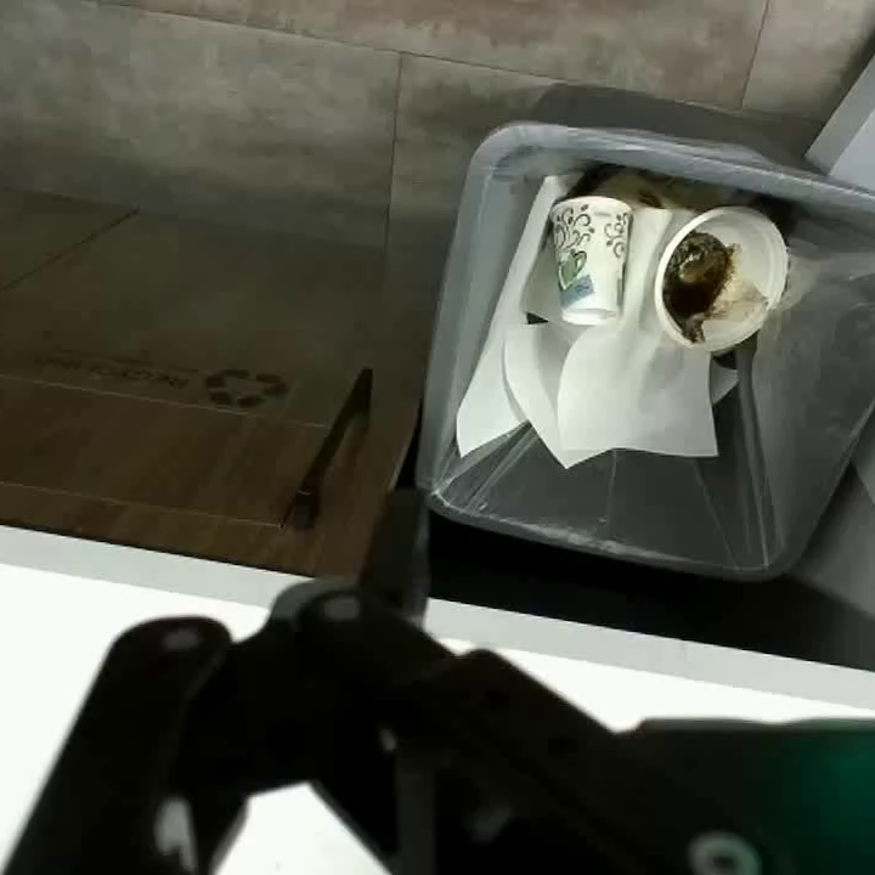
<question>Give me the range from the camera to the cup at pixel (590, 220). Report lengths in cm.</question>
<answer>82.2 cm</answer>
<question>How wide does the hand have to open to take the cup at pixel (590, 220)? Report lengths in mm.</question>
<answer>65 mm</answer>
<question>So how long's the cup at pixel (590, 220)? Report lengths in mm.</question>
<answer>123 mm</answer>
